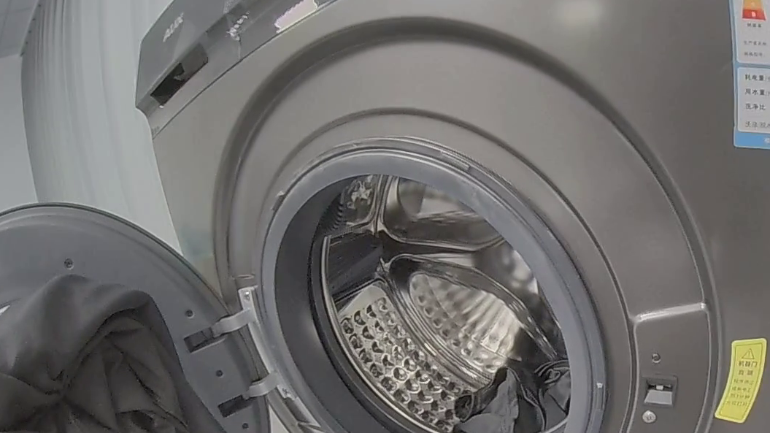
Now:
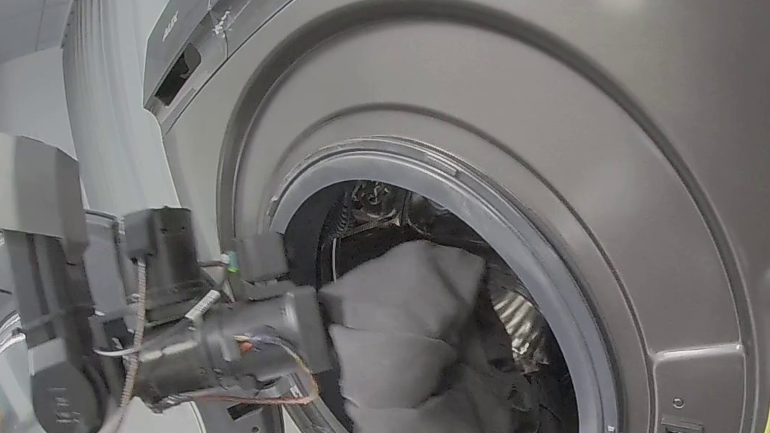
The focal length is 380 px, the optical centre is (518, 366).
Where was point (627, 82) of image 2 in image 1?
[610, 97]
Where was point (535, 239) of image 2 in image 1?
[532, 223]
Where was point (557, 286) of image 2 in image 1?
[553, 261]
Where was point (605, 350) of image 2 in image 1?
[592, 315]
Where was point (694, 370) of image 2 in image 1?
[667, 328]
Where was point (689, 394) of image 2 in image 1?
[664, 350]
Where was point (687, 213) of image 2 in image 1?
[656, 198]
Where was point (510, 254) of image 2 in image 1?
[512, 235]
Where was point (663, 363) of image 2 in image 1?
[642, 324]
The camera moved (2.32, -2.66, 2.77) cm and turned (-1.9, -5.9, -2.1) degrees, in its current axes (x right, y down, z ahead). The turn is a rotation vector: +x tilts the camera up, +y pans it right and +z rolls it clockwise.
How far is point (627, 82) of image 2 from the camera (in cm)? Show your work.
Match in image 1: (610, 97)
Lens distortion: too large to triangulate
Depth by eye ≈ 11.2 cm
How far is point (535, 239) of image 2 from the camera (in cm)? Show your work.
Match in image 1: (532, 223)
Lens distortion: small
With the camera's turn undone = (532, 223) rotated by (1.9, 5.9, 2.1) degrees = (578, 208)
Parallax in x = 578 - 535 = 43 px
Pixels from centre = 578 - 518 = 60 px
Depth = (focal length · move right - pixels from centre · move ahead) / parallax = (380 · 2.32 - 60 · 2.77) / 43 = (881.6 - 166.2) / 43 = 715.4 / 43 = 16.6 cm
